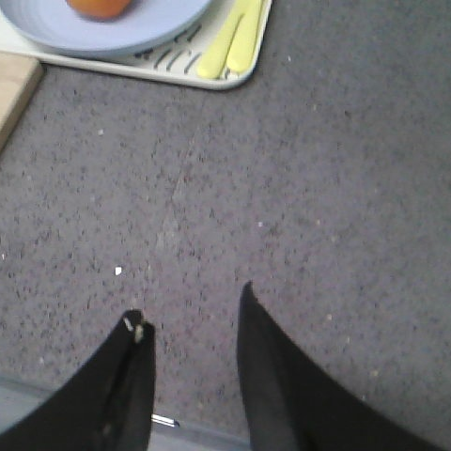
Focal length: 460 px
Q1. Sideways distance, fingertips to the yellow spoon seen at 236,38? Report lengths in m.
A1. That's 0.043 meters to the right.

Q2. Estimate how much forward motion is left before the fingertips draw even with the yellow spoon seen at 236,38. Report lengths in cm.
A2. 36.5 centimeters ahead.

